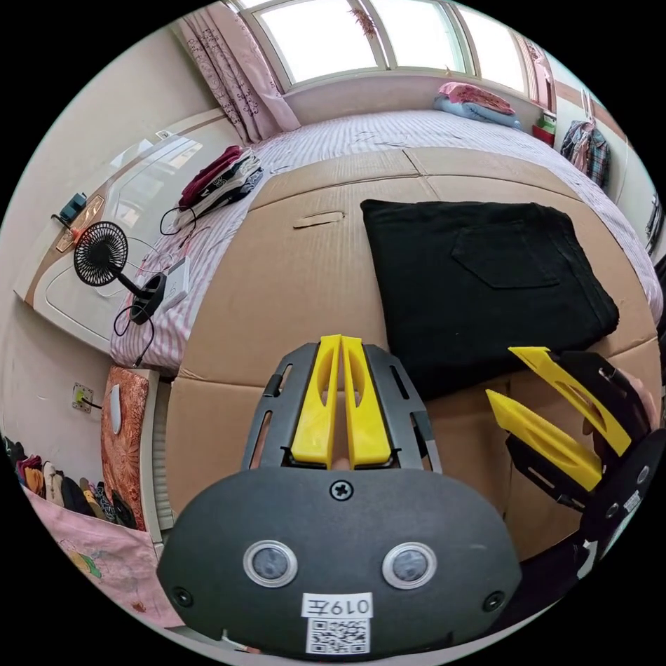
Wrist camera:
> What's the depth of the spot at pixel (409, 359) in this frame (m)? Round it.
Maybe 0.19 m.
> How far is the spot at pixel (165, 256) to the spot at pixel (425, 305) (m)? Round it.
0.99 m
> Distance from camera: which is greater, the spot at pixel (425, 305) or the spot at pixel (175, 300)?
The spot at pixel (175, 300) is the more distant one.
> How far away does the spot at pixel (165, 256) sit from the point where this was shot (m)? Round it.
Its depth is about 0.64 m.
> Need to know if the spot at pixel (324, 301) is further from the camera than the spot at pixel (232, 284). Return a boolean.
False
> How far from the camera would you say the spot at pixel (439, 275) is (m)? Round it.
Roughly 0.23 m from the viewpoint.
